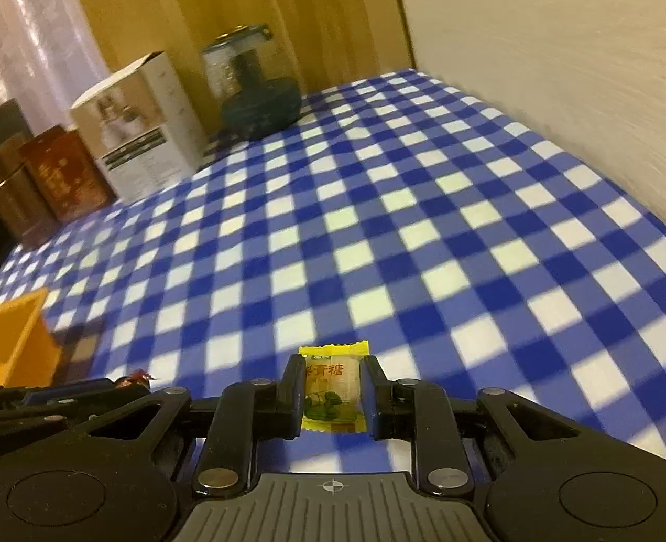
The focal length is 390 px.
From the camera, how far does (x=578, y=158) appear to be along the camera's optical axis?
0.312 metres

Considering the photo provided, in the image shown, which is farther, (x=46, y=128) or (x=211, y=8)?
(x=46, y=128)

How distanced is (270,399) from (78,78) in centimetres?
165.0

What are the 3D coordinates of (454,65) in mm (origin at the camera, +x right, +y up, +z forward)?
(182, 307, 508)

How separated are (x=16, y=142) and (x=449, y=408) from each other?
29.04 inches

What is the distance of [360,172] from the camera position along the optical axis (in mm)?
404

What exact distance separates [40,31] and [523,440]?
5.792ft

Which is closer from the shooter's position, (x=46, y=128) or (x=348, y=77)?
(x=348, y=77)

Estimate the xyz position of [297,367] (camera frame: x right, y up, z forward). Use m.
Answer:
(-0.011, -0.030, 0.121)

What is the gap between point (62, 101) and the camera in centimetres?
117.8

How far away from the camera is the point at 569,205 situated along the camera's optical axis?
0.917 ft

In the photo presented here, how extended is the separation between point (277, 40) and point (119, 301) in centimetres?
48.2

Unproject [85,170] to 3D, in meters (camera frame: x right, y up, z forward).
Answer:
(-0.399, 0.162, 0.527)

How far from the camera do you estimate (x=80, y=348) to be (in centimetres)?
32.8

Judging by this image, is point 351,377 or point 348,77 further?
point 348,77

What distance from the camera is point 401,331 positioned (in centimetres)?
24.4

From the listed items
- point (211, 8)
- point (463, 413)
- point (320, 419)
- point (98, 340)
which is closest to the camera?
point (463, 413)

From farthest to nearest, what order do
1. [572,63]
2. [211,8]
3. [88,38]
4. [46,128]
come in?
[46,128], [88,38], [211,8], [572,63]

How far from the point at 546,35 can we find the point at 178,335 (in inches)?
17.14

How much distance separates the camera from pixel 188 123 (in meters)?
0.561

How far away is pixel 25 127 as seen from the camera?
2.589 feet

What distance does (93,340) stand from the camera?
33.1cm

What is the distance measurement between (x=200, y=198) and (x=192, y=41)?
0.978 feet
